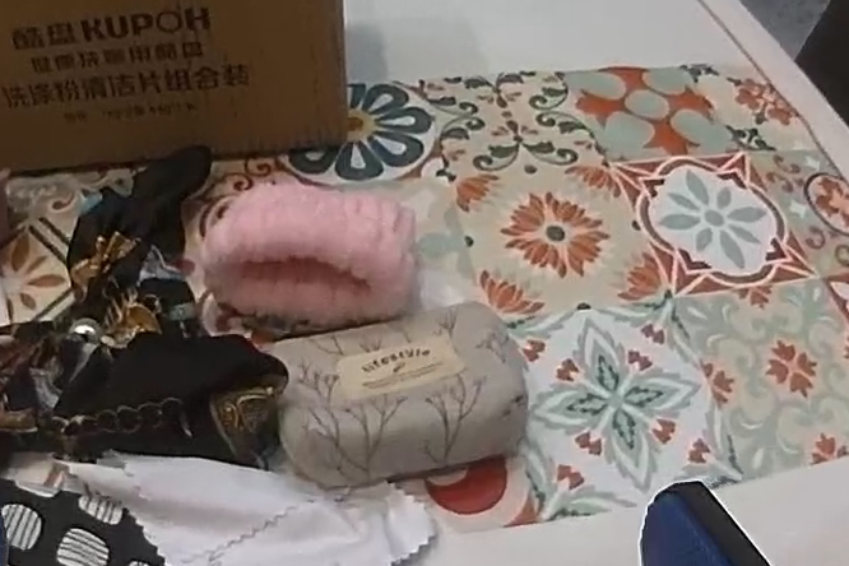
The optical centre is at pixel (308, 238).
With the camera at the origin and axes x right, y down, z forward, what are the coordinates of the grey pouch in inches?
(1.4, 2.0, 11.5)
